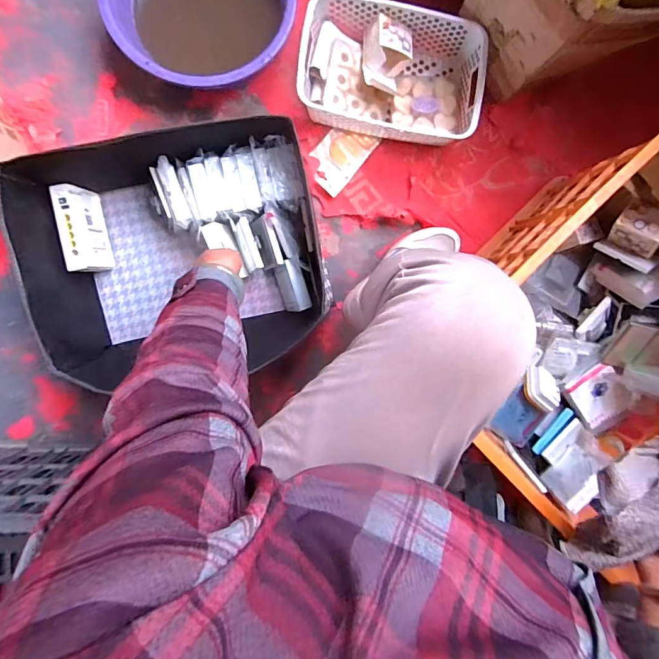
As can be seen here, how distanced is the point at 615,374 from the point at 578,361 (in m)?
0.06

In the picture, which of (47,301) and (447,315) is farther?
(47,301)

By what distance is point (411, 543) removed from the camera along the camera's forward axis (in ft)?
0.80

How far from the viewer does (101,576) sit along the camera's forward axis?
0.482 feet

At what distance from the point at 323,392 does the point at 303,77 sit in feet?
1.77

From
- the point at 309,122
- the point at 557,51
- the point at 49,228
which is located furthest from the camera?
the point at 309,122

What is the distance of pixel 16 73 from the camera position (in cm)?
74.0

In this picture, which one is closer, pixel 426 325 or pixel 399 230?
pixel 426 325

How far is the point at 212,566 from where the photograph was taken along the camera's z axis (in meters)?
0.17

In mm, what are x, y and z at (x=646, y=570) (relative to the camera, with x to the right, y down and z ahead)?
(306, 229, 416)

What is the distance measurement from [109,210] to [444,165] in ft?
1.99

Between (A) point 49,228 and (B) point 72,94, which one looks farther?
(B) point 72,94

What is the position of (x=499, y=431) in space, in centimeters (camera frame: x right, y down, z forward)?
(29.5, 17.1, 73.4)

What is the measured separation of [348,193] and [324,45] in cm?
24.8

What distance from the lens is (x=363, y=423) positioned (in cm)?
33.1

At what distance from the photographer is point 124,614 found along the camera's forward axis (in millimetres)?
144

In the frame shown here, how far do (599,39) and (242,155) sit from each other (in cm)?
53.3

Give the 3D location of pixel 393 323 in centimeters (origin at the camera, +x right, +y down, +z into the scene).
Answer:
(5.1, -0.7, 33.2)

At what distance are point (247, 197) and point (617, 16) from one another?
1.853ft

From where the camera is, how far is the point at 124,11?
63.7 centimetres

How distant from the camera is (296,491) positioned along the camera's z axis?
264 millimetres

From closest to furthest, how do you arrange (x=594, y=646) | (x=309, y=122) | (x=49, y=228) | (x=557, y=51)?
(x=594, y=646) → (x=557, y=51) → (x=49, y=228) → (x=309, y=122)

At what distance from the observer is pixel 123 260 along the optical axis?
0.77 meters
